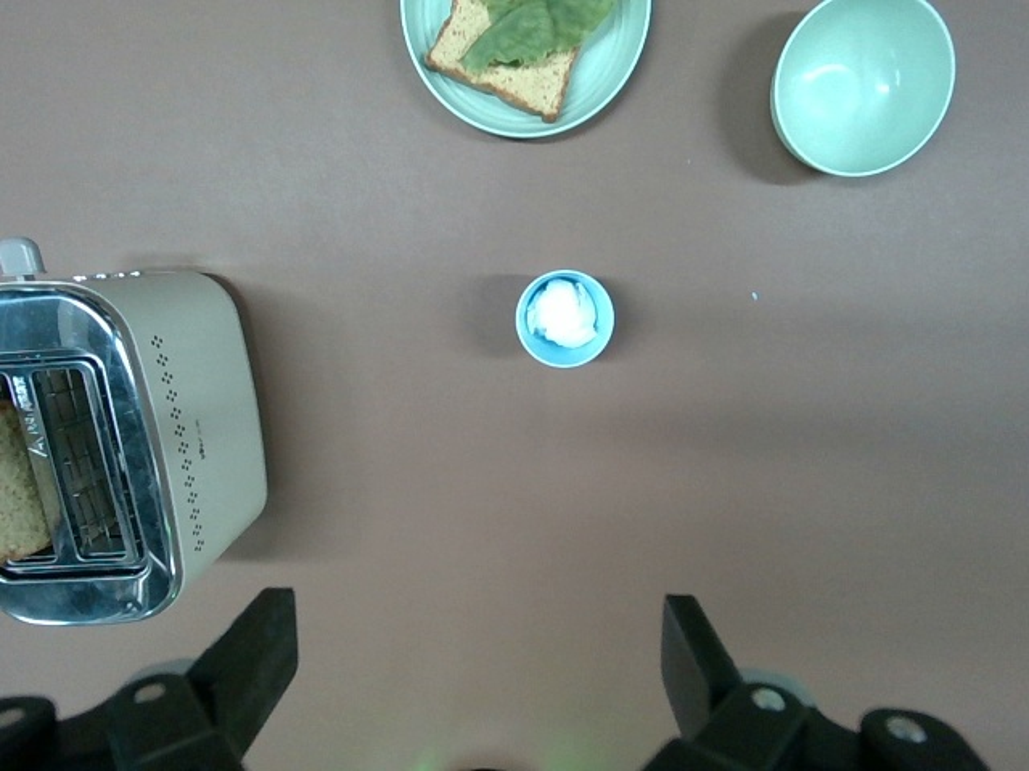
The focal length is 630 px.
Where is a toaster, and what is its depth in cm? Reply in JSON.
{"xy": [126, 381], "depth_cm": 41.4}
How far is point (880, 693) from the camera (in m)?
0.66
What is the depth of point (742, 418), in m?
0.59
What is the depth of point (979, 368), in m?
0.58
